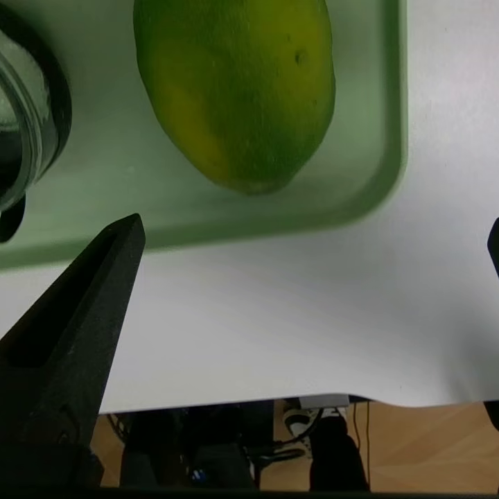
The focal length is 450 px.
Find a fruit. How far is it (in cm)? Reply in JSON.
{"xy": [238, 91], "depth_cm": 12.7}
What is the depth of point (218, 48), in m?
0.120
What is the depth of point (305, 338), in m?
0.274
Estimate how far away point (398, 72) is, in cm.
17.6
